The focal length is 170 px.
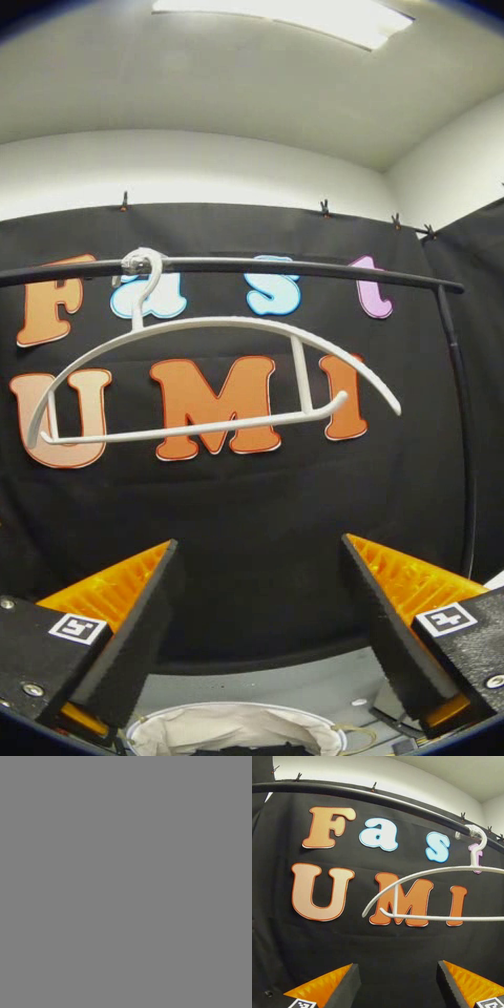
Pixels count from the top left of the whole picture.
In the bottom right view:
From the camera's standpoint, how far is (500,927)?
0.991 metres

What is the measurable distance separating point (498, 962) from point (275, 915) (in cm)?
165.1

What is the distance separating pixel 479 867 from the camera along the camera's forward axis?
10.06 inches

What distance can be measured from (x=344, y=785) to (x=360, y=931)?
3.452ft

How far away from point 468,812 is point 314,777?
1959 millimetres

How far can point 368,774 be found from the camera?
1375 millimetres

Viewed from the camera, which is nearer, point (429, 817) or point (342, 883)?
point (429, 817)

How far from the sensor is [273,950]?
28.78 inches

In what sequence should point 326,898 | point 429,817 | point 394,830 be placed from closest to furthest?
point 429,817, point 326,898, point 394,830

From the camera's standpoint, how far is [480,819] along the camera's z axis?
191.9 cm

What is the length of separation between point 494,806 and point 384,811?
2113mm

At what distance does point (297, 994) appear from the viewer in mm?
83

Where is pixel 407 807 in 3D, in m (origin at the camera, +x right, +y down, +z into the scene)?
(0.042, -0.132, 0.230)

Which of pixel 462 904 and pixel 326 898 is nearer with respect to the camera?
pixel 326 898

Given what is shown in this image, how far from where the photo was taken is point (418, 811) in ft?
0.771

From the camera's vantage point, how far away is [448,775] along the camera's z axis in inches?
66.01

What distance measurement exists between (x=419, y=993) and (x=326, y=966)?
0.619 metres

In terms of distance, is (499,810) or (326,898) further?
(499,810)

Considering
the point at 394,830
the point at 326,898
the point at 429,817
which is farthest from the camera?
the point at 394,830

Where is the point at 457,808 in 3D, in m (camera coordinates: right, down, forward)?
(0.984, -1.094, 1.754)

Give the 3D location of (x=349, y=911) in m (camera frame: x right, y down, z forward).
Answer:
(-0.146, 0.167, 0.813)

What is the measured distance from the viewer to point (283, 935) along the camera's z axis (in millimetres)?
756

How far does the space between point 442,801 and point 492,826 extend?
941 mm
